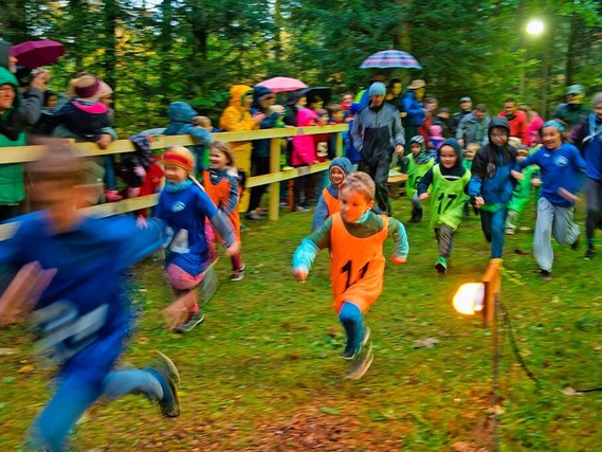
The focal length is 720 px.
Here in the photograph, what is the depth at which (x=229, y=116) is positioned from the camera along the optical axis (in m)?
11.2

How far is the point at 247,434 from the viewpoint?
15.0 ft

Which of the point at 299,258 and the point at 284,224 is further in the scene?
the point at 284,224

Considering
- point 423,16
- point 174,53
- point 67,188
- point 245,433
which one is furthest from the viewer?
point 423,16

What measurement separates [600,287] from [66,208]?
6.26 meters

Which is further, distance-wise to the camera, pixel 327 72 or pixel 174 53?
pixel 327 72

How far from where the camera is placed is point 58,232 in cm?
346

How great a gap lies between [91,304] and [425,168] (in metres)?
9.26

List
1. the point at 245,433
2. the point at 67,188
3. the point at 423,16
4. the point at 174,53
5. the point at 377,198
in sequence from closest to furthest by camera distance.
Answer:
the point at 67,188 → the point at 245,433 → the point at 377,198 → the point at 174,53 → the point at 423,16

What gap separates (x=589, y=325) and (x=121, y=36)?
30.8 feet

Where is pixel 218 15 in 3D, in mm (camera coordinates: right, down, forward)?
(-1520, -3878, 13214)

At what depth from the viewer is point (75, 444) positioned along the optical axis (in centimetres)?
441

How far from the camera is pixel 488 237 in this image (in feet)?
28.0

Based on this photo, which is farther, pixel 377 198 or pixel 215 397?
pixel 377 198

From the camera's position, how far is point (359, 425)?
15.5 ft

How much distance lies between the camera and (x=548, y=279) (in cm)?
820

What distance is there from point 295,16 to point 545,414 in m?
14.2

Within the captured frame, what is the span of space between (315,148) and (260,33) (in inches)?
106

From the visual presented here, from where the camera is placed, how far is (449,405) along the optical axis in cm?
500

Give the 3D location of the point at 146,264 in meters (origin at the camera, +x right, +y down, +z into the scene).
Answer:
(-1.91, 0.47, 8.86)

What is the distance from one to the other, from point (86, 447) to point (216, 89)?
32.9ft

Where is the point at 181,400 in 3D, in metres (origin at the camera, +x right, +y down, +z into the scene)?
(-0.85, 1.24, 5.10)

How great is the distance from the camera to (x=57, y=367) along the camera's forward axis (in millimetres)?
3801
